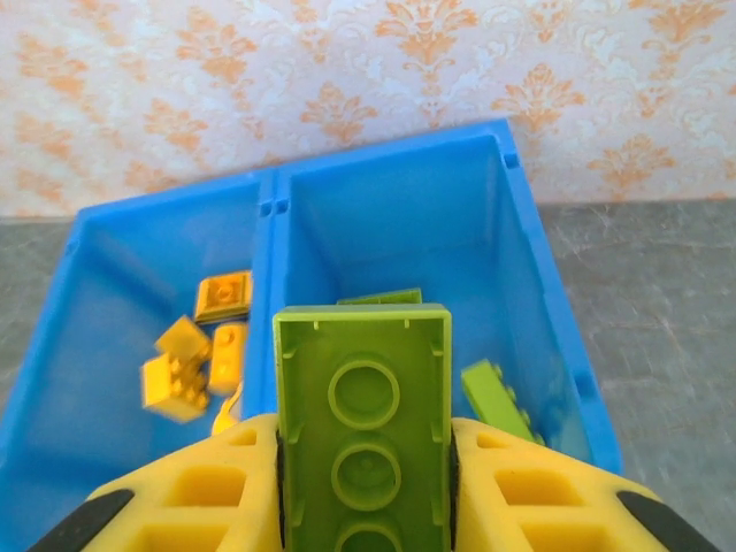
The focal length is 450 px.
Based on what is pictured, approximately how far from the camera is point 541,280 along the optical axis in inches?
8.75

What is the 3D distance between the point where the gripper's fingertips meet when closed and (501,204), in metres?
0.223

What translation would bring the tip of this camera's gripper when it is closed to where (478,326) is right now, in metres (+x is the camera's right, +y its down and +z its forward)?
(0.078, 0.004, 0.236)

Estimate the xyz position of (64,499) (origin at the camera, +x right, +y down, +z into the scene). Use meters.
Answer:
(-0.183, 0.135, 0.265)

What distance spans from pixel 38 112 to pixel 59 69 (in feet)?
0.217

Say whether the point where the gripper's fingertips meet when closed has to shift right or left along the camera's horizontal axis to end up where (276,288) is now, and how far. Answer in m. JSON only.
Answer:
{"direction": "left", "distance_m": 0.054}

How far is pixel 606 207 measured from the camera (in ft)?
1.192

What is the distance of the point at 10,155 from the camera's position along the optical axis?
0.442m

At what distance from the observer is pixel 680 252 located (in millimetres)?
331

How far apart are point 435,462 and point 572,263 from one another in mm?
301

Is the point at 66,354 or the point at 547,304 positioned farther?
the point at 66,354

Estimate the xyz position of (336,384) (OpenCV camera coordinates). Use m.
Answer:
(-0.006, 0.020, 0.080)

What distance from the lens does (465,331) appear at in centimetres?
33.0

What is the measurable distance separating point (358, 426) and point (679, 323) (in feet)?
1.016

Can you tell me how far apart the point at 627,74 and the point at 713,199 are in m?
0.145

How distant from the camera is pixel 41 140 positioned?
416mm

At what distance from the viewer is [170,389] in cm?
30.2

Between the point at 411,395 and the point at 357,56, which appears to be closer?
the point at 411,395

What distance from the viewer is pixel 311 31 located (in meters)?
0.286

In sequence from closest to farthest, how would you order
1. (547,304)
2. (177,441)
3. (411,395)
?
(411,395) < (547,304) < (177,441)

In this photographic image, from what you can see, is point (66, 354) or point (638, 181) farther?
point (638, 181)

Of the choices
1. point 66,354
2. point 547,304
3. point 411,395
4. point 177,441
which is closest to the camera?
point 411,395

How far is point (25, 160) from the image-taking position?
444 mm

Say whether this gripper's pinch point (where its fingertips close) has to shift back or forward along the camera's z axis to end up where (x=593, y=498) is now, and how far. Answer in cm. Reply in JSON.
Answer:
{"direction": "back", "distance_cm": 3.3}

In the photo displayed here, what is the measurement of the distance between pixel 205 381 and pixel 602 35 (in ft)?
1.162

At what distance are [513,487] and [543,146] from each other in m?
0.313

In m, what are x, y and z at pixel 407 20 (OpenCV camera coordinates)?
(0.021, -0.153, 0.270)
